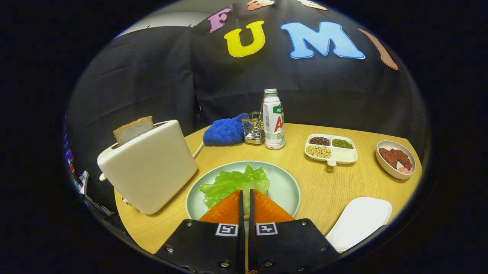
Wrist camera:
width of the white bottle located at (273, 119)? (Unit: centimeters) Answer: 5.9 cm
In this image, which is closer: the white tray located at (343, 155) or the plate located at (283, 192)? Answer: the plate
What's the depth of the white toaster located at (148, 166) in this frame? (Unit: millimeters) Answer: 179 mm
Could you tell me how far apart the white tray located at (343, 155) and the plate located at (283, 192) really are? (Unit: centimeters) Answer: 20.7 cm
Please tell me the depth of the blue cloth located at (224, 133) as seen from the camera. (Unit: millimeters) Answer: 453 mm
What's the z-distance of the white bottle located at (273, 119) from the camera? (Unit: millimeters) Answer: 340 mm
